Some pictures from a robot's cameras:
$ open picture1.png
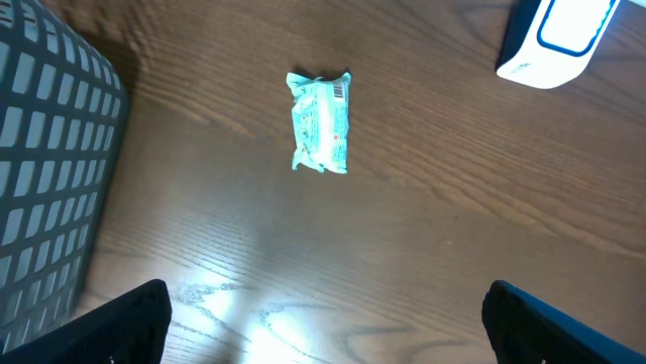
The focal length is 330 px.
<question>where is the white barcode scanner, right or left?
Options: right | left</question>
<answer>right</answer>
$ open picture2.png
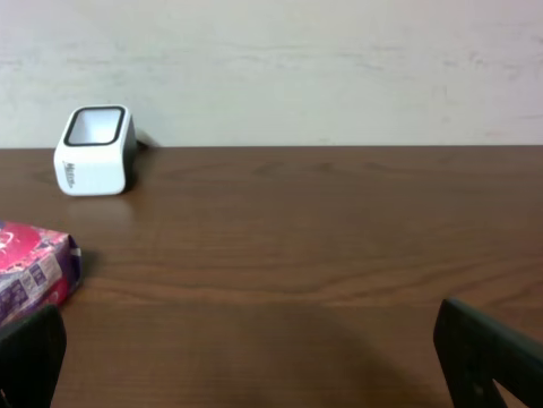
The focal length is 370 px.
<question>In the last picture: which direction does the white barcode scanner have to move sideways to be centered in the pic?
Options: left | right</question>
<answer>right</answer>
